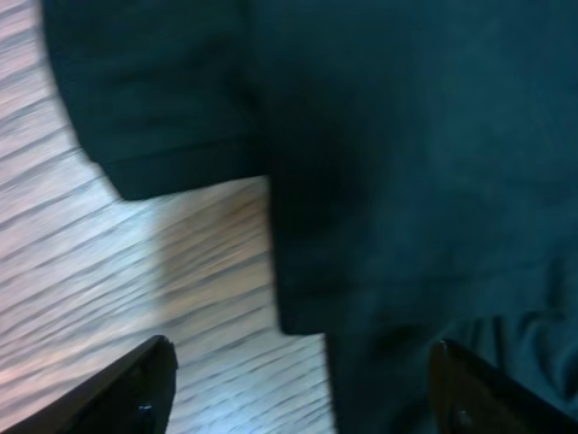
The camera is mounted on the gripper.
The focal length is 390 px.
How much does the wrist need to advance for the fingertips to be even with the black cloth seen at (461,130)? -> ~6.1 cm
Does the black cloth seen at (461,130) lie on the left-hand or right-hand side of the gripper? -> Right
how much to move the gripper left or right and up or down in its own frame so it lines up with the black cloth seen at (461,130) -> Right by 5.4 cm; up by 4.2 cm
